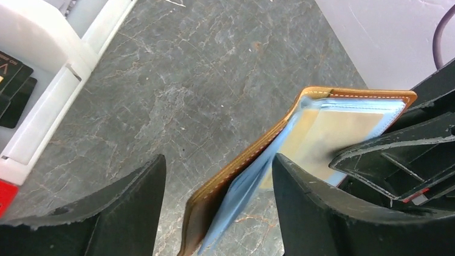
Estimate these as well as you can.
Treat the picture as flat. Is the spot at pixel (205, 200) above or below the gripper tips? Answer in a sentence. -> The spot at pixel (205, 200) appears below the gripper tips in the picture.
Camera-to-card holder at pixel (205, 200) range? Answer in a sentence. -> The camera is 12.4 cm from the card holder at pixel (205, 200).
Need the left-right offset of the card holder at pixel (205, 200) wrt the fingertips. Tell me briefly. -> Roughly 0.6 cm to the left.
